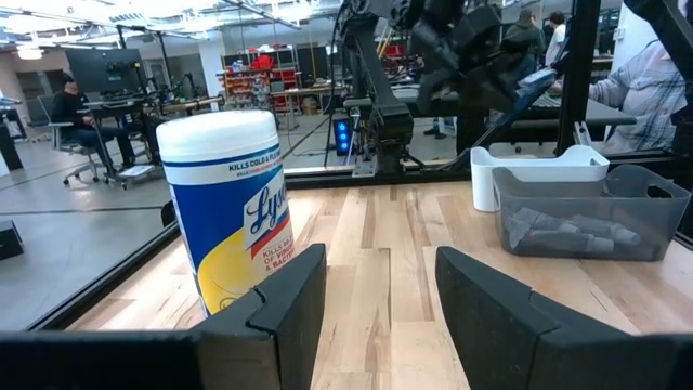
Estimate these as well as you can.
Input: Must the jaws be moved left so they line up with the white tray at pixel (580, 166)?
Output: no
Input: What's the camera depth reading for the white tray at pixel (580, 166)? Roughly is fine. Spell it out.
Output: forty-one centimetres
